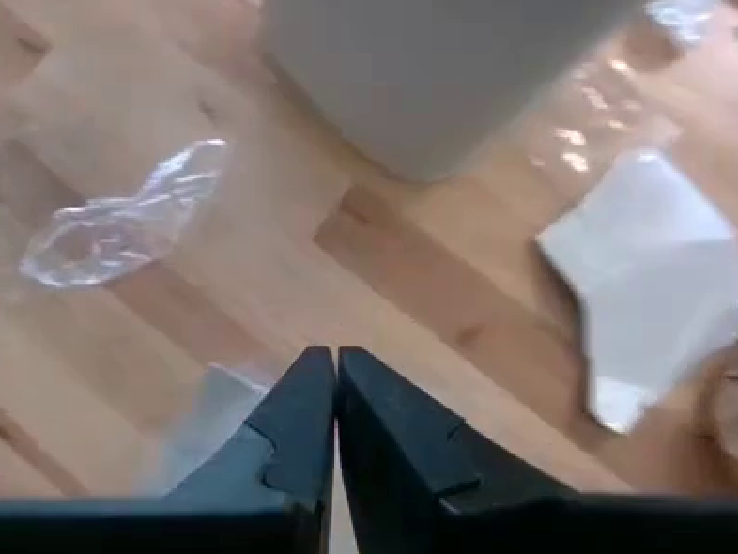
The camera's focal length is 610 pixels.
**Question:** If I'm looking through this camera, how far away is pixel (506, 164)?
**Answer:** About 35.8 cm.

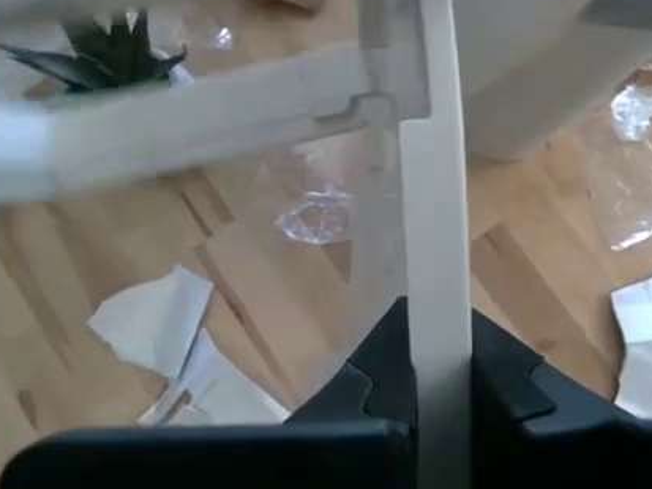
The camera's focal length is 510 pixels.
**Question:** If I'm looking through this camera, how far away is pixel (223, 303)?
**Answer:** About 42.0 cm.

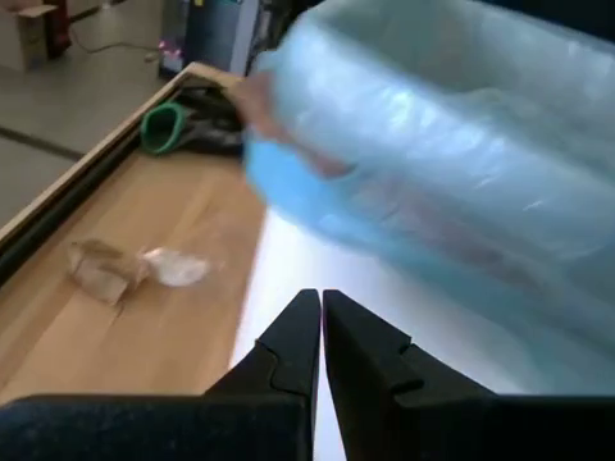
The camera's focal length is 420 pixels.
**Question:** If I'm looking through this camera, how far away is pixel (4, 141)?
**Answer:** About 160.4 cm.

